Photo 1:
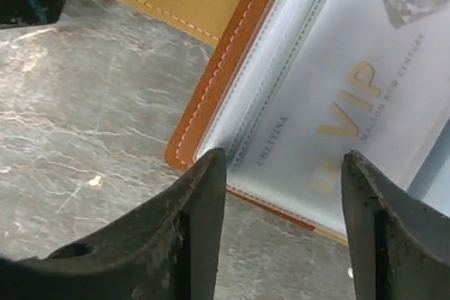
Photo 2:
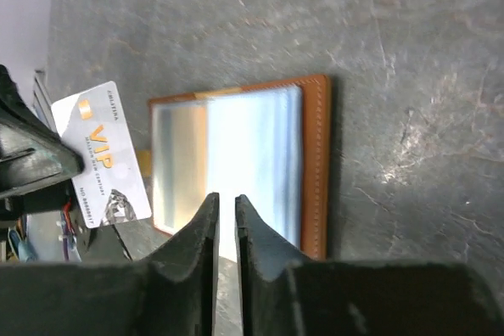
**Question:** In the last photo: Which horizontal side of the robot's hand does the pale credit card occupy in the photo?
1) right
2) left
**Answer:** 2) left

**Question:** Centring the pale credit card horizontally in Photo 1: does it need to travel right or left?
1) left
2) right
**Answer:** 1) left

